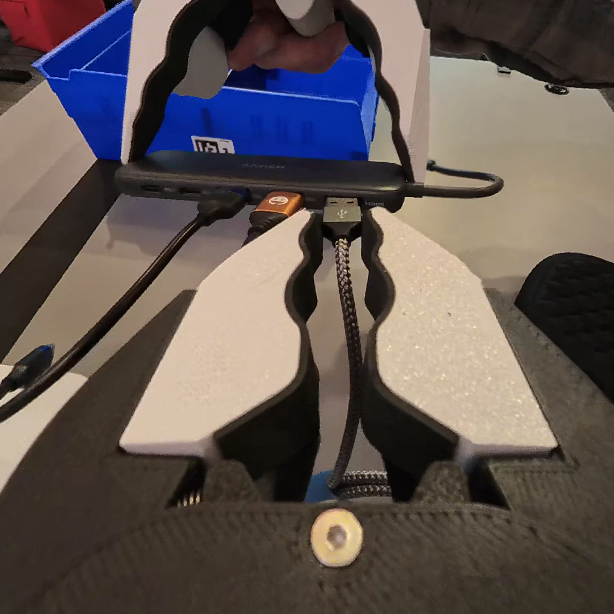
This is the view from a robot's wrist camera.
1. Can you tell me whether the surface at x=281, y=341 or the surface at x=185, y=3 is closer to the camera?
The surface at x=281, y=341 is the nearer one.
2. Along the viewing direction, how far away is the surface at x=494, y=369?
The depth is 0.074 meters.
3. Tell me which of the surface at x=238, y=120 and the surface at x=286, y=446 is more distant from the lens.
The surface at x=238, y=120 lies farther out.
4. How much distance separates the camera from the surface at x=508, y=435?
The surface at x=508, y=435 sits about 0.065 meters away.
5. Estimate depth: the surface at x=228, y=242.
About 0.368 meters from the camera.
